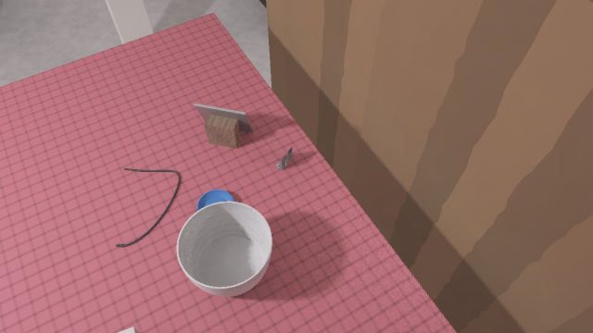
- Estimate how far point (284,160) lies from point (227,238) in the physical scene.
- Around 0.23 m
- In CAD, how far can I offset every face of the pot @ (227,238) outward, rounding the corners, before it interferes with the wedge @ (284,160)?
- Around 0.18 m
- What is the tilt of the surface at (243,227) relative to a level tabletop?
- Around 73°
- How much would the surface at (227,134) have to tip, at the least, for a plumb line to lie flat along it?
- Around 0°
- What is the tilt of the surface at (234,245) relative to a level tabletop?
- Around 0°
